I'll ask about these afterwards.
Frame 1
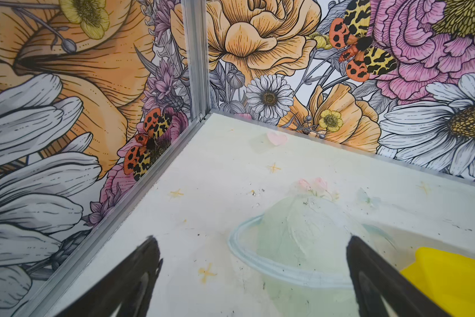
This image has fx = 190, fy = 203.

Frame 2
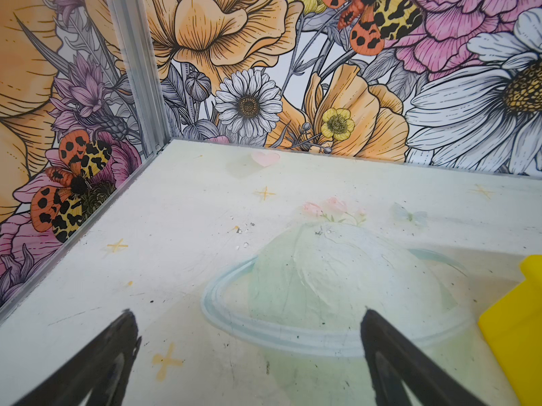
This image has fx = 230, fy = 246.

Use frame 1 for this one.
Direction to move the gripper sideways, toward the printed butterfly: right.
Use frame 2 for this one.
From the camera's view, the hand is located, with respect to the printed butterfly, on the right.
